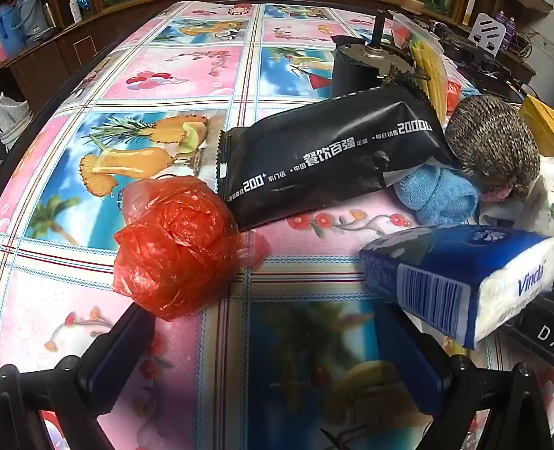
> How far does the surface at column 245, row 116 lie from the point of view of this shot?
18.9 cm
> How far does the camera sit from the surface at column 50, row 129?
16.9 cm
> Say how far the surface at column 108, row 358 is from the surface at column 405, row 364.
10.4 cm
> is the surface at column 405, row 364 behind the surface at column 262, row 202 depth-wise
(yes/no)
no
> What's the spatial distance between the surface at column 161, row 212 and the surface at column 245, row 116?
11.9 cm
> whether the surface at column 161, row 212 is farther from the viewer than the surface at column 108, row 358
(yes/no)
yes
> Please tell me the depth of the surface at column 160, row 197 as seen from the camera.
10.7 cm
